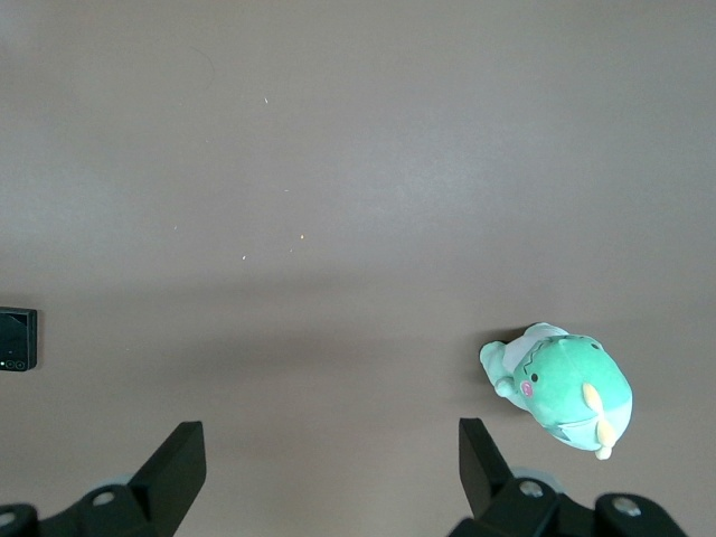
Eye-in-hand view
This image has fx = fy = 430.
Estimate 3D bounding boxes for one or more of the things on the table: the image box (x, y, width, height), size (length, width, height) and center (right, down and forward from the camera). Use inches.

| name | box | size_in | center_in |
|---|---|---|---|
| green plush toy | [480, 323, 152, 137] | [4.0, 4.0, 7.2] | [8.5, 4.4, 19.2] |

